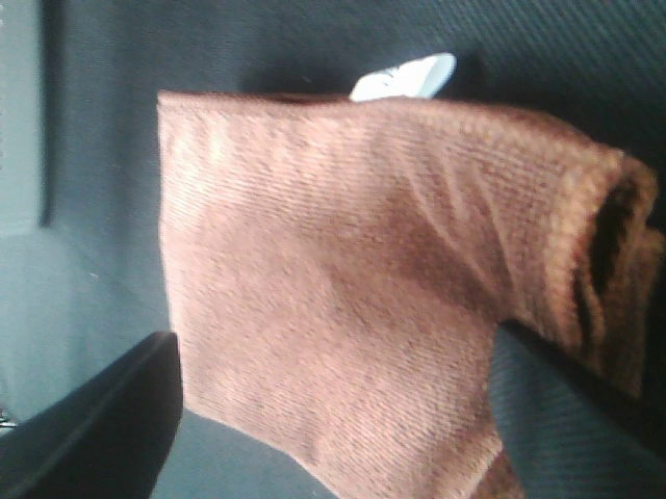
nearer to lens (pixel (380, 165) / pixel (606, 444)): pixel (606, 444)
est. distance pixel (533, 453) to pixel (608, 284): 1.4 inches
estimated depth of pixel (402, 424): 5.5 inches
